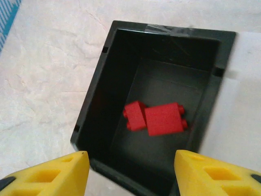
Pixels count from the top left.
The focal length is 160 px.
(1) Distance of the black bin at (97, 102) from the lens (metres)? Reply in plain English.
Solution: The depth is 0.177 meters.
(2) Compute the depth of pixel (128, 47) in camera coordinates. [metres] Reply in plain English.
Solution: The depth is 0.198 meters.
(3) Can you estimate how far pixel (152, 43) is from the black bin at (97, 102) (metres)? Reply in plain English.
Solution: 0.088 meters or so.
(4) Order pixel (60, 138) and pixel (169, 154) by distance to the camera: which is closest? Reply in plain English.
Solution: Pixel (169, 154), it seems.
